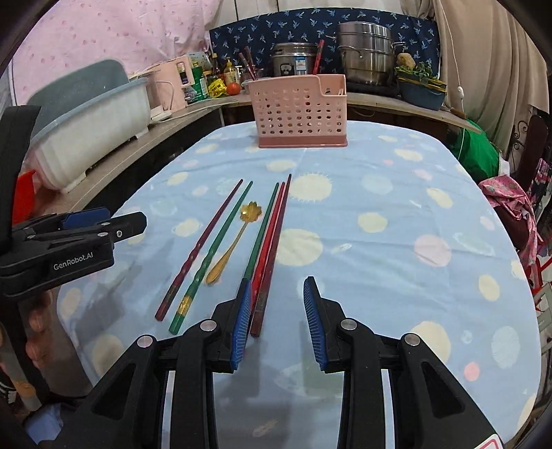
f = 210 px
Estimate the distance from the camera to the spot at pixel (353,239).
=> Depth: 21.5 centimetres.
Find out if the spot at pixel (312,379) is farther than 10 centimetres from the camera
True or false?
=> True.
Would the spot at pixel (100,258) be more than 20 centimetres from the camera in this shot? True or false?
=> False.
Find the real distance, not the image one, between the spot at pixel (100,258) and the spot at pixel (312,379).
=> Straight line: 16.1 centimetres.
